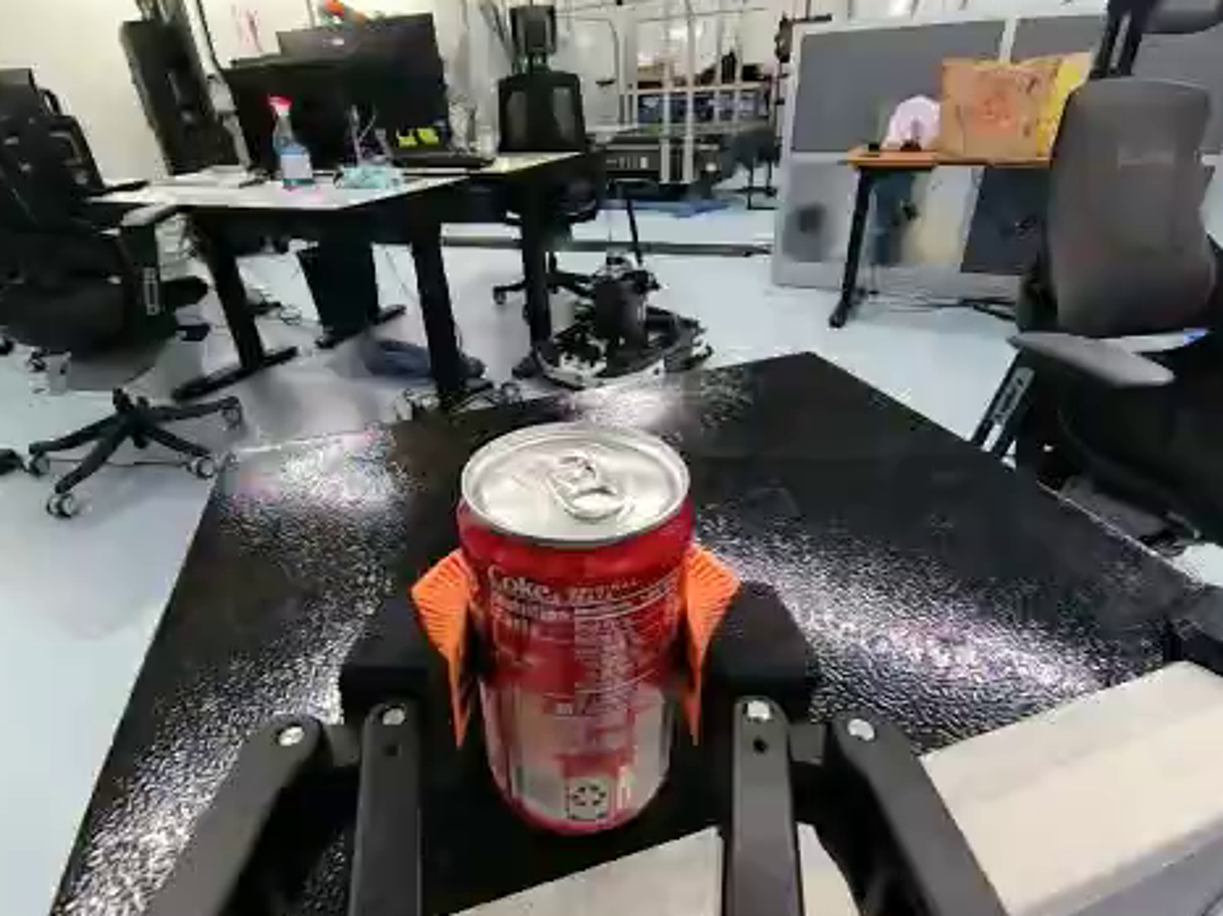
Query: Planning a pinch grasp: is the red drink can seen at (x=576, y=717) narrower than the 10 cm finger gap? (yes/no)
Result: Yes
Query: Estimate the camera's range to the small fridge seen at (x=870, y=565).
Result: Roughly 30.4 cm
Query: Guess the length of the red drink can seen at (x=576, y=717).
Result: Roughly 11.4 cm
